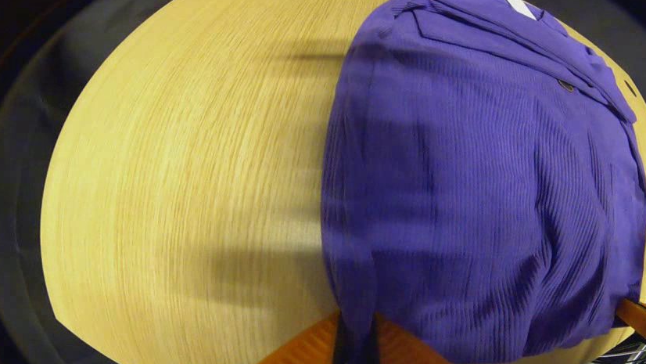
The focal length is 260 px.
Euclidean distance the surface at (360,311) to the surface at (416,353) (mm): 41
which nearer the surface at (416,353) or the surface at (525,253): surface at (416,353)
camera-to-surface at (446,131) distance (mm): 138
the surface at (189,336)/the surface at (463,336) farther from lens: surface at (189,336)
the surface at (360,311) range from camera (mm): 112
